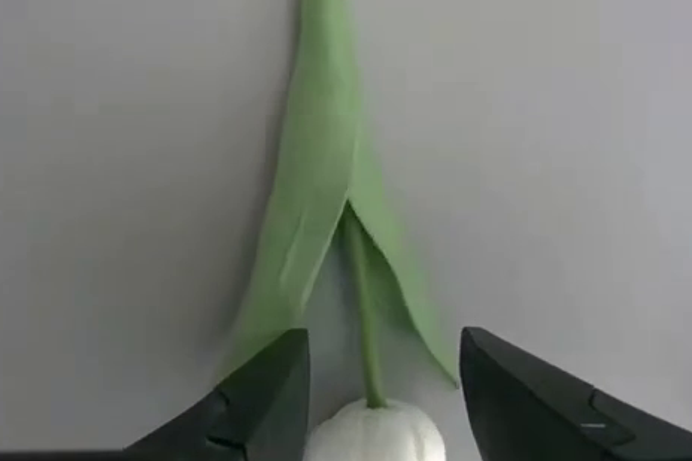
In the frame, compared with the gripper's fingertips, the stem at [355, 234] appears higher.
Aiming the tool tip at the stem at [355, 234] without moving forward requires 1 cm to the left and 2 cm up.
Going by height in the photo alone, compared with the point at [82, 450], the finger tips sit higher.
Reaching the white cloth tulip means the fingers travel 0 cm to the left, 3 cm down and 0 cm back.
